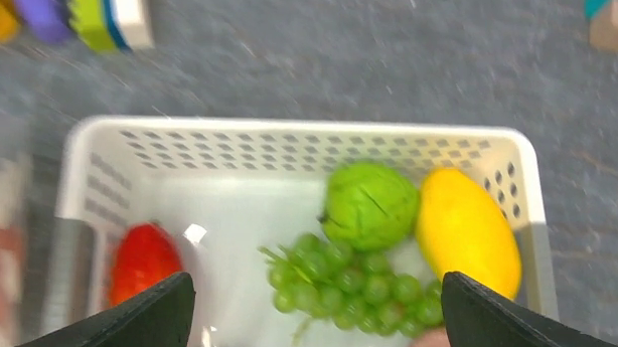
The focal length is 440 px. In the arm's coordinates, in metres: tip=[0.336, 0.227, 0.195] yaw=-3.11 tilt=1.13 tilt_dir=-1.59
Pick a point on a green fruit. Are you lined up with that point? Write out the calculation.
Green fruit: at (372, 196)
Going straight down, the gripper lands at: (296, 307)
Error right in the picture ≈ 0.049 m
Error up in the picture ≈ 0.072 m
Picture right, in the arm's axes = (cos(yaw), sin(yaw)) = (cos(-3.11), sin(-3.11)) = (-1.000, -0.032)
Picture up, in the arm's axes = (-sin(yaw), cos(yaw)) = (0.032, -1.000)
Move = error right · picture right + error up · picture up = 0.049 · (-1.000, -0.032) + 0.072 · (0.032, -1.000) = (-0.047, -0.074) m
Target = tip + move = (0.336, 0.227) + (-0.047, -0.074) = (0.289, 0.153) m
Distance to move = √((-0.047)² + (-0.074)²) = 0.088 m
Lined up (within 0.02 m)? 0.088 ≥ 0.02, so no
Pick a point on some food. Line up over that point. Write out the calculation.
Food: at (464, 234)
Going straight down, the gripper lands at: (296, 307)
Error right in the picture ≈ 0.107 m
Error up in the picture ≈ 0.046 m
Picture right, in the arm's axes = (cos(yaw), sin(yaw)) = (cos(-3.11), sin(-3.11)) = (-1.000, -0.032)
Picture up, in the arm's axes = (-sin(yaw), cos(yaw)) = (0.032, -1.000)
Move = error right · picture right + error up · picture up = 0.107 · (-1.000, -0.032) + 0.046 · (0.032, -1.000) = (-0.106, -0.049) m
Target = tip + move = (0.336, 0.227) + (-0.106, -0.049) = (0.230, 0.178) m
Distance to move = √((-0.106)² + (-0.049)²) = 0.117 m
Lined up already (within 0.02 m)? 0.117 ≥ 0.02, so no
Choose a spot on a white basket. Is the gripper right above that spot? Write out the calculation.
White basket: at (224, 178)
Going straight down, the gripper lands at: (296, 307)
Error right in the picture ≈ -0.056 m
Error up in the picture ≈ 0.104 m
Picture right, in the arm's axes = (cos(yaw), sin(yaw)) = (cos(-3.11), sin(-3.11)) = (-1.000, -0.032)
Picture up, in the arm's axes = (-sin(yaw), cos(yaw)) = (0.032, -1.000)
Move = error right · picture right + error up · picture up = -0.056 · (-1.000, -0.032) + 0.104 · (0.032, -1.000) = (0.059, -0.102) m
Target = tip + move = (0.336, 0.227) + (0.059, -0.102) = (0.395, 0.125) m
Distance to move = √(0.059² + (-0.102)²) = 0.118 m
Lined up (within 0.02 m)? 0.118 ≥ 0.02, so no
